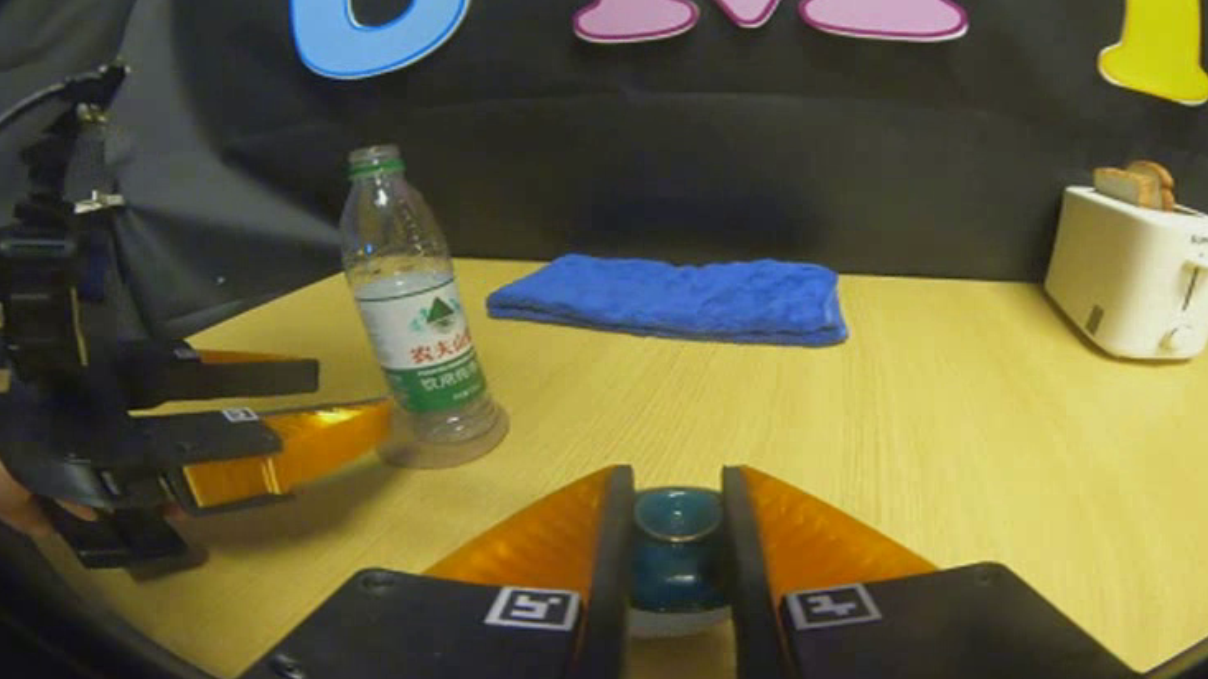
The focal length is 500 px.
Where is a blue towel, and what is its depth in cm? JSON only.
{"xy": [732, 300], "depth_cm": 46.8}
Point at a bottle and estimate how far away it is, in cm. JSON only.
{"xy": [396, 256], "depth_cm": 21.1}
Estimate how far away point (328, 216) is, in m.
0.62
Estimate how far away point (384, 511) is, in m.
0.21
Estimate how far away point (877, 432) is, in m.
0.29
